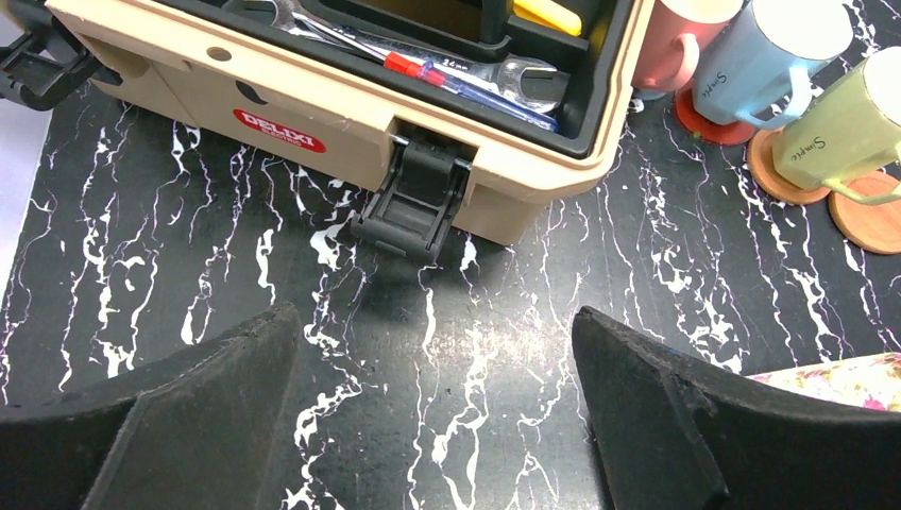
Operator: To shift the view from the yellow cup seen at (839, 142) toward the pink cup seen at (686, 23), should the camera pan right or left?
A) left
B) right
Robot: A
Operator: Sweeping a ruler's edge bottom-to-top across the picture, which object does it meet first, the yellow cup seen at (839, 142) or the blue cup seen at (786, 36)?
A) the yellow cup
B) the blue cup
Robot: A
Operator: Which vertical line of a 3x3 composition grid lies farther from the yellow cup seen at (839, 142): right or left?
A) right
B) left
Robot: B
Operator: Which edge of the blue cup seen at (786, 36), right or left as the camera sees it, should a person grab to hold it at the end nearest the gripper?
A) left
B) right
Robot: A
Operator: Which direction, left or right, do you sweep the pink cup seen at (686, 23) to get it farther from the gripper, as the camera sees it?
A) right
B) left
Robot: A
